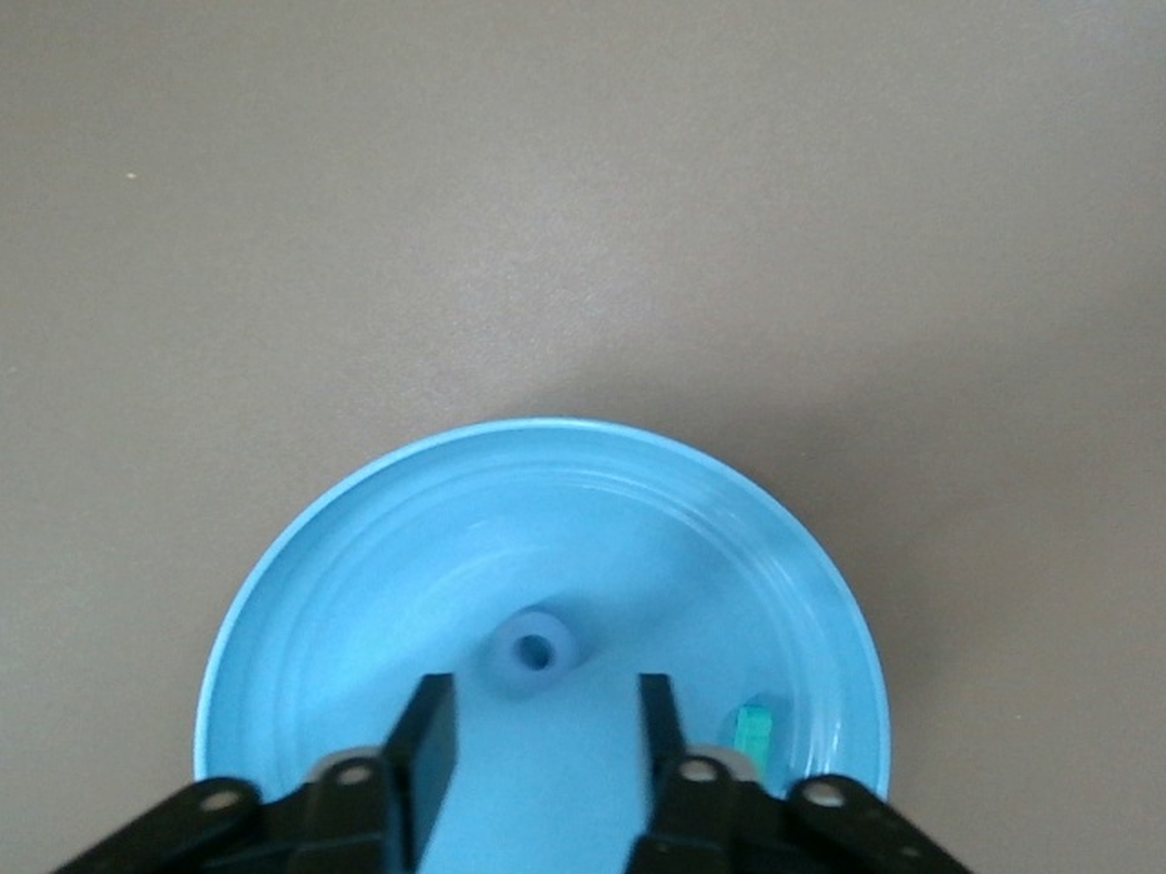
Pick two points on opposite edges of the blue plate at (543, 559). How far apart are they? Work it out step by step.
True size ≈ 18.4 cm
Edges: (215, 646), (871, 646)
Size in pixels = 871 - 215 = 656 px
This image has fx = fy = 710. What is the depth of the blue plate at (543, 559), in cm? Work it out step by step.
Distance from the camera = focal length · true size / size in pixels = 710 · 18.4 / 656 = 19.9 cm
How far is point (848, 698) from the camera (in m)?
0.209
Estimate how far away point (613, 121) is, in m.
0.215
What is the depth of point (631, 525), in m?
0.215
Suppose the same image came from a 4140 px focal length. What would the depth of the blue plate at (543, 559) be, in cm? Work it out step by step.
Distance from the camera = focal length · true size / size in pixels = 4140 · 18.4 / 656 = 116.1 cm
